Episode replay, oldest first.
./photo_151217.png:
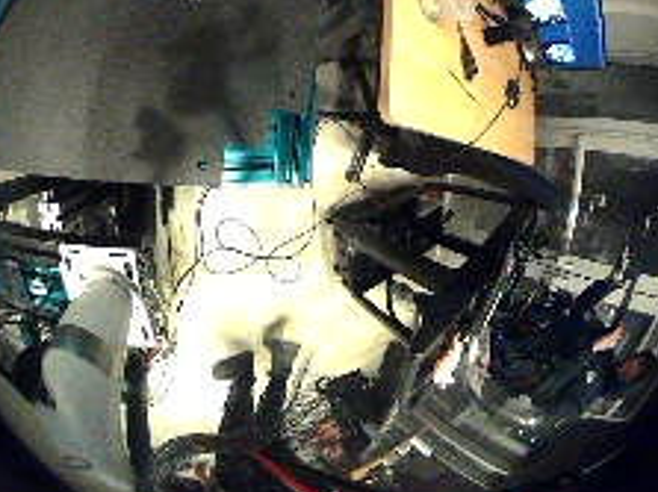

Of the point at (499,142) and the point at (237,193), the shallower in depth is the point at (499,142).
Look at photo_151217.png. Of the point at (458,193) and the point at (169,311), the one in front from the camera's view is the point at (169,311).
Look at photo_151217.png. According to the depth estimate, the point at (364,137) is 45 in from the camera.
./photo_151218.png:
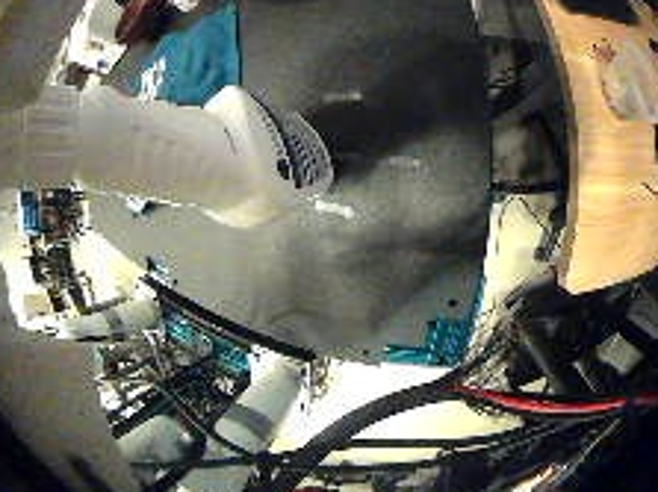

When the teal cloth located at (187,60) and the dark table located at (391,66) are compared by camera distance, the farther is the teal cloth.
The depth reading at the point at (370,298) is 11 in.
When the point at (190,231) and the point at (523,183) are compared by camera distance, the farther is the point at (523,183).
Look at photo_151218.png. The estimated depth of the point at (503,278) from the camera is 37 in.
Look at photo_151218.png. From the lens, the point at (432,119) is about 8 in away.
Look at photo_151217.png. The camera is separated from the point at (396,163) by 28 in.
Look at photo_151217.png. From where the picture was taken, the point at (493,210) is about 65 in away.
